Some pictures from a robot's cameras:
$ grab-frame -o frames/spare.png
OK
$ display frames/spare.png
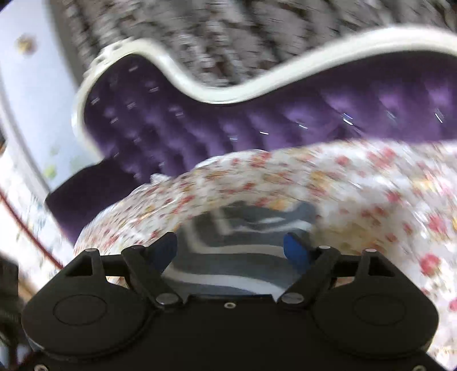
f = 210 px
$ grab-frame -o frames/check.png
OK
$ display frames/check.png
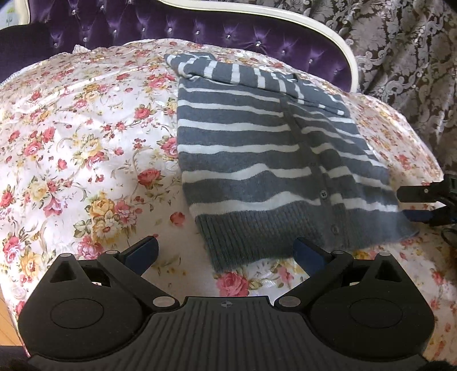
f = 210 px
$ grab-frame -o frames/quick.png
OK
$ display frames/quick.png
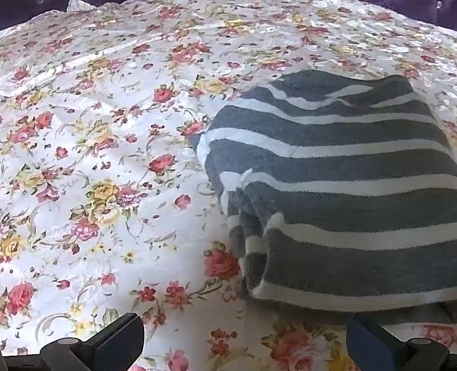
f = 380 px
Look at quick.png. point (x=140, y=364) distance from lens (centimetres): 18
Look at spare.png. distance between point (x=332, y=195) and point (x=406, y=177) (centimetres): 11
